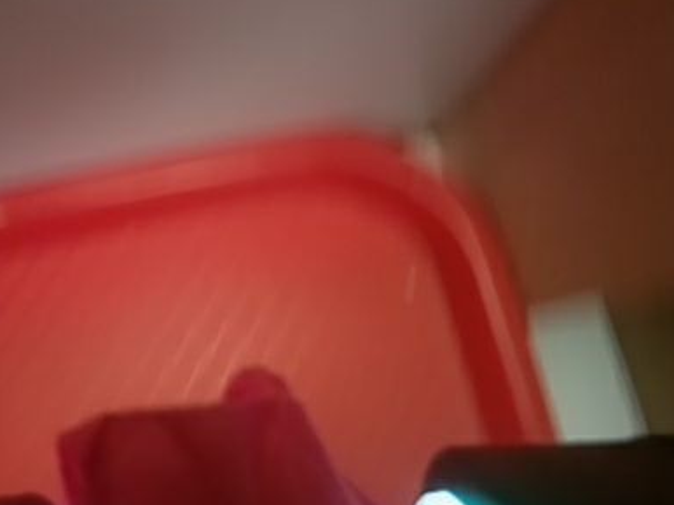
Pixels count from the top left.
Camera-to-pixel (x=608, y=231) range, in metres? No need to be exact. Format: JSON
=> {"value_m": 0.17}
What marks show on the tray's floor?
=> Faint pale streaks
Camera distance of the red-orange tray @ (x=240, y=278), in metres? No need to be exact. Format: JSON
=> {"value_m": 0.19}
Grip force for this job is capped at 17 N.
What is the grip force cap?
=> 17 N
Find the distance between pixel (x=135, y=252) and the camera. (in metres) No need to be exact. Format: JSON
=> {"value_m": 0.19}
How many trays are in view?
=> One
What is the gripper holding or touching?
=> It's unclear whether it is touching anything, though a dark pinkish-red object is at the bottom edge near it.
